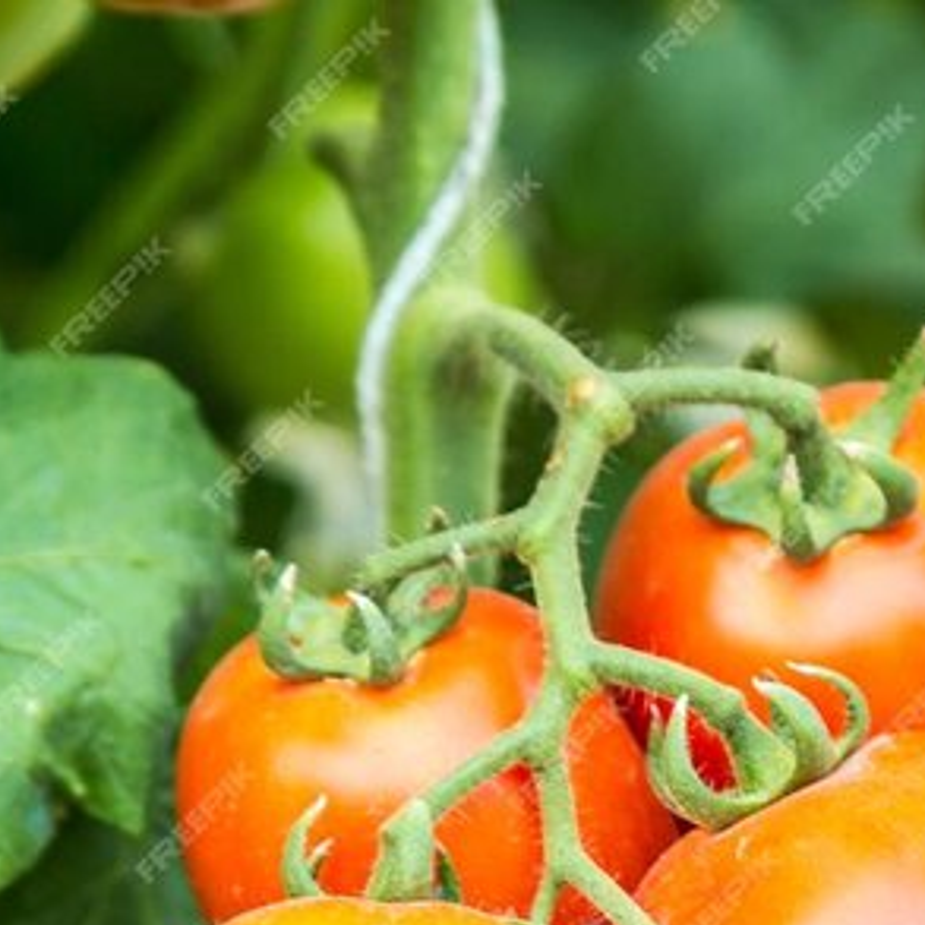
the green vine stem @ (572, 626) or point (434, 190) in front = the green vine stem @ (572, 626)
depth at point (437, 705) = 45.5 centimetres
measured depth of point (740, 509) = 47.0 centimetres
point (437, 705) ↔ the green vine stem @ (572, 626) distance = 2.0 centimetres
point (838, 923) depth from viewpoint = 43.9 centimetres
estimated 3D distance, point (838, 923) to point (434, 190) = 11.4 centimetres
